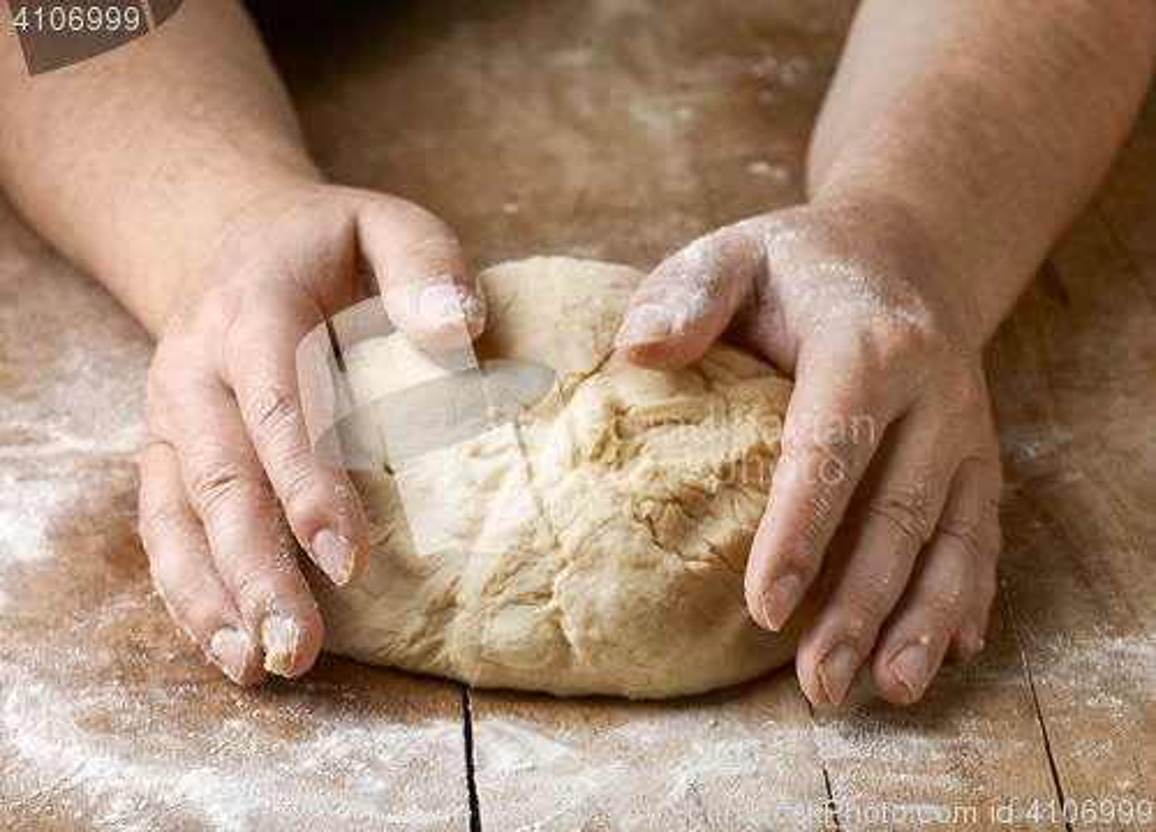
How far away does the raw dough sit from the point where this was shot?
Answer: Approx. 25.6 inches.
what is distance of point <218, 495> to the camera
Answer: Approx. 25.8 inches.
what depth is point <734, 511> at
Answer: Approx. 26.0 inches.
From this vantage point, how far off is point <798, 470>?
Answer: Approx. 24.9 inches.
